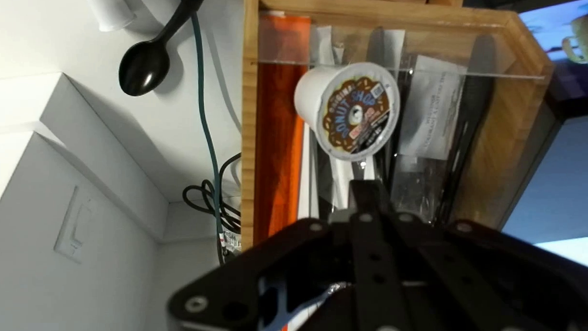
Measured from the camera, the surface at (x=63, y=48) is 53.1 centimetres away.
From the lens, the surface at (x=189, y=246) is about 85.4 centimetres away.
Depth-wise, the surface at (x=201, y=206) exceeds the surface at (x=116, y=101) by 24.4 centimetres.
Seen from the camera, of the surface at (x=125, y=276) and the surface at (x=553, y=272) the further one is the surface at (x=125, y=276).
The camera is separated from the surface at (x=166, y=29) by 48.7 centimetres.
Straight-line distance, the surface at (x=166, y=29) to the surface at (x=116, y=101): 20.3 centimetres.
